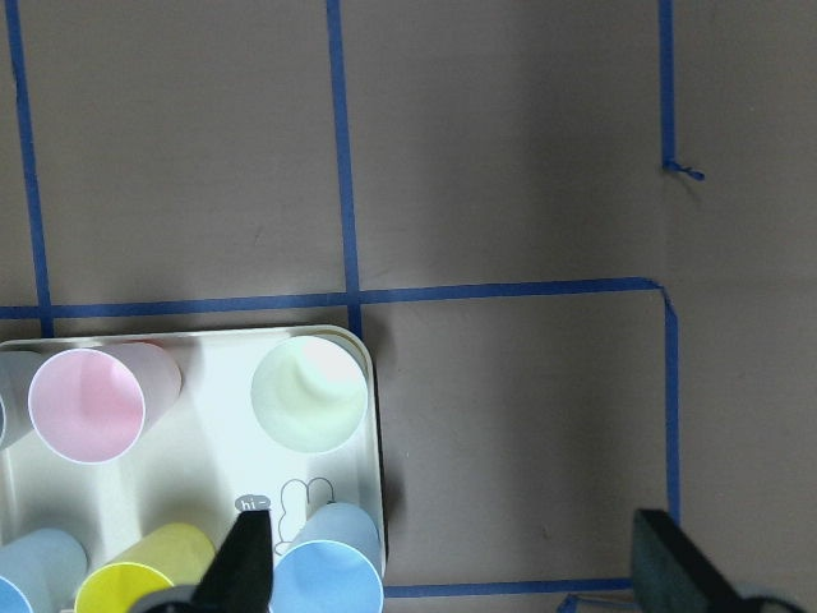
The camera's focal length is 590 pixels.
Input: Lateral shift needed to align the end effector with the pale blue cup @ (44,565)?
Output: left by 283 millimeters
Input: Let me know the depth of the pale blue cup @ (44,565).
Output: 430 millimeters
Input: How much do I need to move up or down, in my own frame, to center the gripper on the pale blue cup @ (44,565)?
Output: down by 159 millimeters
